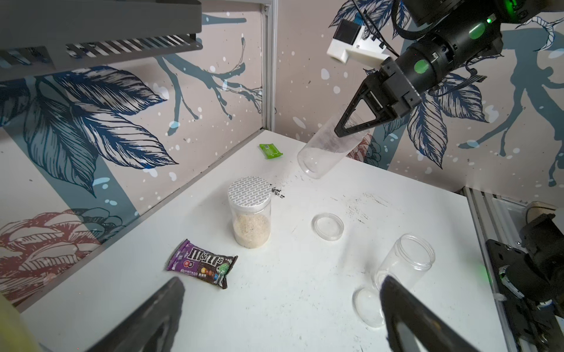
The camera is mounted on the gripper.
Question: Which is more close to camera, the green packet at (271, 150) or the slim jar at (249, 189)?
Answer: slim jar

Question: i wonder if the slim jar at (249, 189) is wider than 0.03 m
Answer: yes

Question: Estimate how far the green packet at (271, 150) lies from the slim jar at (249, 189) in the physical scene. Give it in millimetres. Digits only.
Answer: 330

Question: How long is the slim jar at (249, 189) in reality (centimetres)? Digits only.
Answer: 14.1

